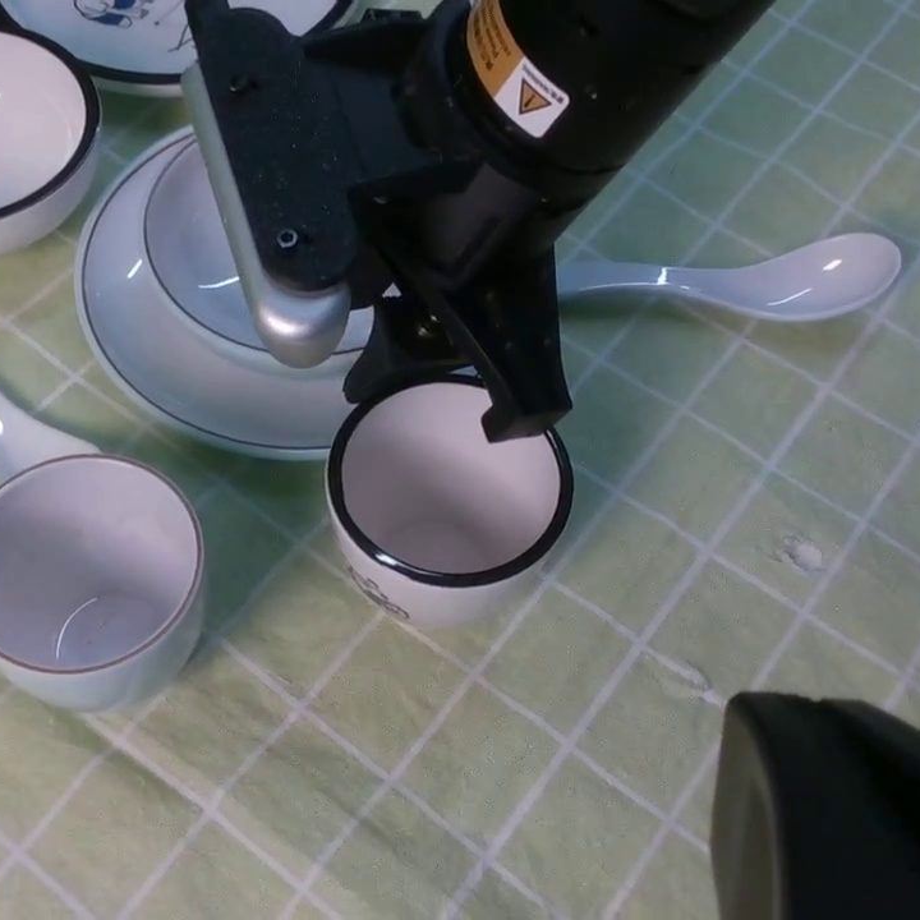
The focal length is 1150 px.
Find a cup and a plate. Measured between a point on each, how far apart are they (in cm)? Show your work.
Cup: pixel (449, 502), depth ≈ 41.7 cm
Plate: pixel (142, 65), depth ≈ 54.3 cm
Gap across the image ≈ 24.3 cm
Depth gap = 54.3 − 41.7 = 12.6 cm
Straight-line distance = √(gap across the image² + depth gap²) = √(24.3² + 12.6²) = 27.4 cm
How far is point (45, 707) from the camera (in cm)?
39.3
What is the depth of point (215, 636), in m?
0.411
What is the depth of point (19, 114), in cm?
49.0
